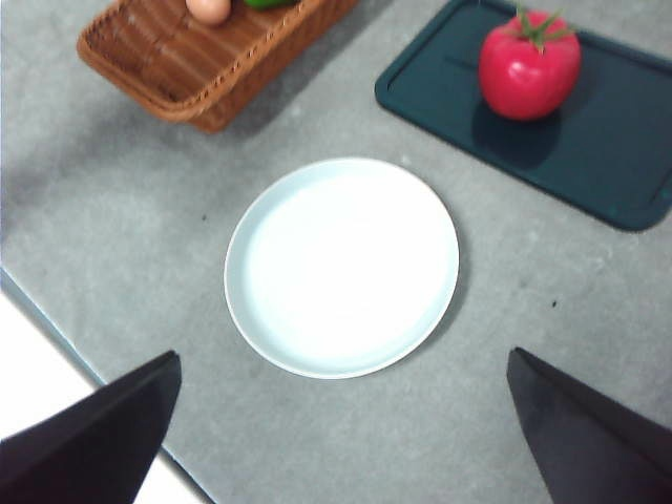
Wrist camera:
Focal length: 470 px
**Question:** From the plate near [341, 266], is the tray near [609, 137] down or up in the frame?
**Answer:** up

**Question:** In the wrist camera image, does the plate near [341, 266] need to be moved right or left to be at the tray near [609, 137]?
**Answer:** right

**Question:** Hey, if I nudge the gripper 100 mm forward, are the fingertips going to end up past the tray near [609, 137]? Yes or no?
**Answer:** no

